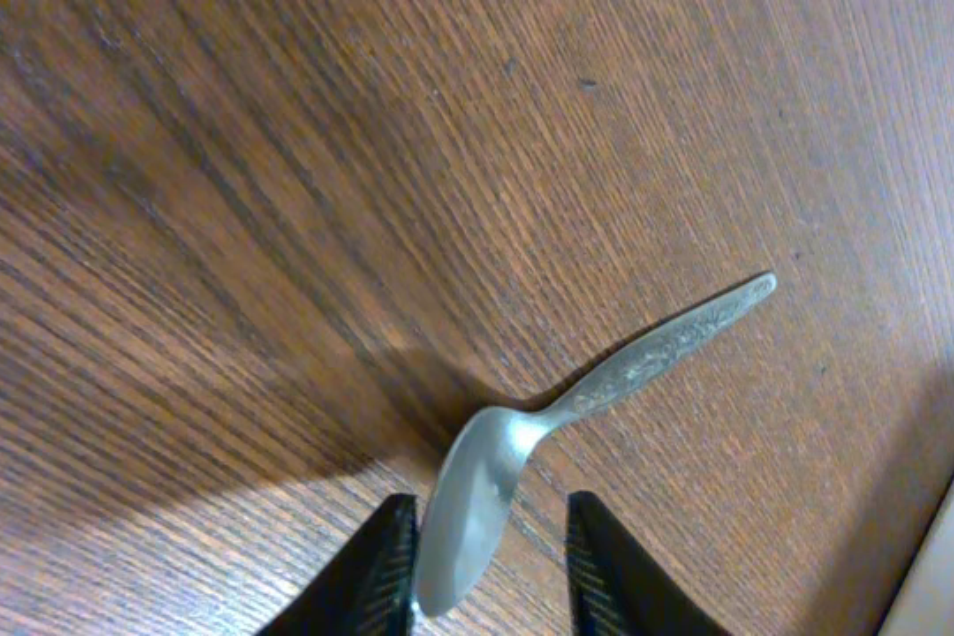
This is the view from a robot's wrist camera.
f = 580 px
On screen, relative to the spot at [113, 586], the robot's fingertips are higher.
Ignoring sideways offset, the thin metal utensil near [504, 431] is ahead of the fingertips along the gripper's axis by 2.7 centimeters.
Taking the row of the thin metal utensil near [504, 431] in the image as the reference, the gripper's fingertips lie below it.
